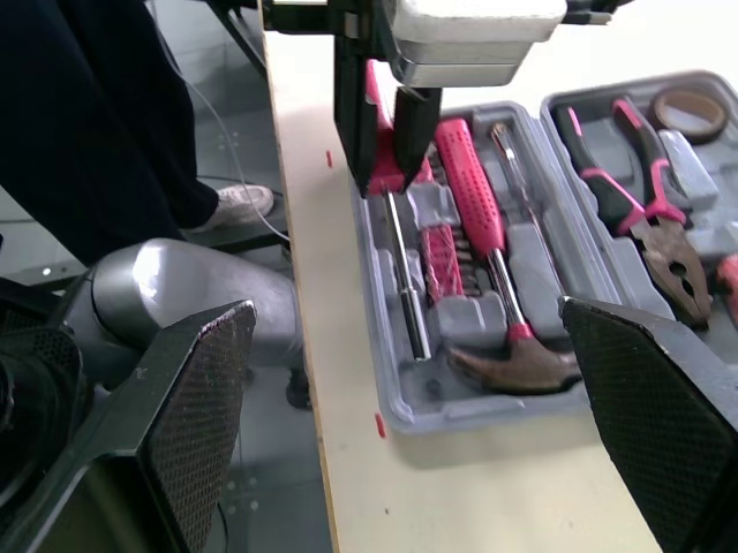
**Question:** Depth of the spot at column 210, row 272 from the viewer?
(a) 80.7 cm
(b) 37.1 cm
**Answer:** (b) 37.1 cm

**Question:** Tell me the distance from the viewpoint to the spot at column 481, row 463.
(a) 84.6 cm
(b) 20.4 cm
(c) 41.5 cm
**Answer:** (b) 20.4 cm

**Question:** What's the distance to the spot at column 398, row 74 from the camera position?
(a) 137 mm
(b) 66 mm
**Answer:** (a) 137 mm

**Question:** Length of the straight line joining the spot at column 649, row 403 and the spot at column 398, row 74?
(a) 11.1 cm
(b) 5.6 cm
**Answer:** (a) 11.1 cm

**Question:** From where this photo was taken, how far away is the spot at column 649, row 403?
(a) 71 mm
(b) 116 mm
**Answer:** (a) 71 mm

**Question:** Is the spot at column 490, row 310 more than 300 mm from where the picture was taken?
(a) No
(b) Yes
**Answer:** (a) No

